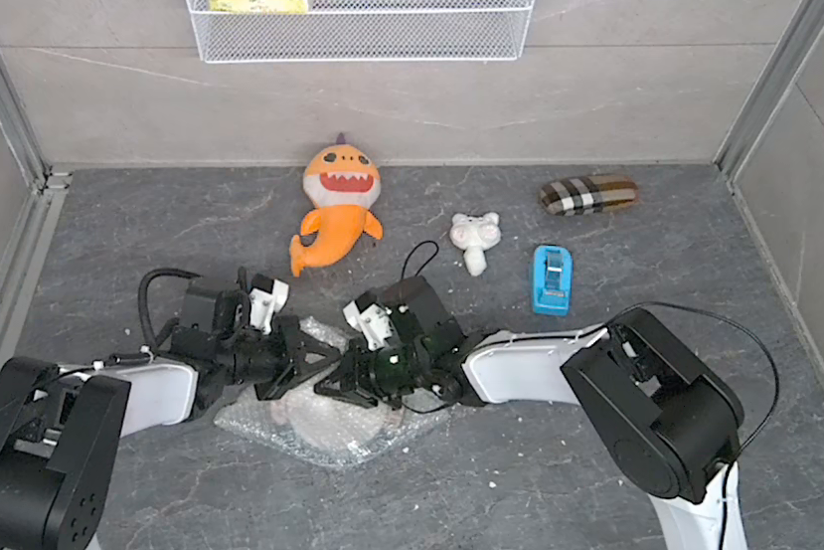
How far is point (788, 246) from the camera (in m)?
1.13
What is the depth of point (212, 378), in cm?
73.8
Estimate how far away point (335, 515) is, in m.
0.87
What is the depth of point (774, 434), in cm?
93.2
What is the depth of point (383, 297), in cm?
84.4
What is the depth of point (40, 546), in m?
0.47
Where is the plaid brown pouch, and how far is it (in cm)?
(586, 194), 114.4 cm
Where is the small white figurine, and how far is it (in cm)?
(475, 236), 109.3 cm
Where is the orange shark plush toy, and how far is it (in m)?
(341, 179), 1.100 m
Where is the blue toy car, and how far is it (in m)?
(555, 275), 1.045 m
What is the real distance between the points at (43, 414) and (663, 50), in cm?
98.4
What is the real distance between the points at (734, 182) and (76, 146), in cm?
113.6
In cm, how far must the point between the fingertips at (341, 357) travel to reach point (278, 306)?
10.2
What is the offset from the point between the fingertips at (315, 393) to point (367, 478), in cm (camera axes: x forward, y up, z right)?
-5.6, -9.3, 6.6
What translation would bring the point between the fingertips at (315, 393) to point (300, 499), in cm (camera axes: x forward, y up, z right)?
-7.5, -11.2, -1.5
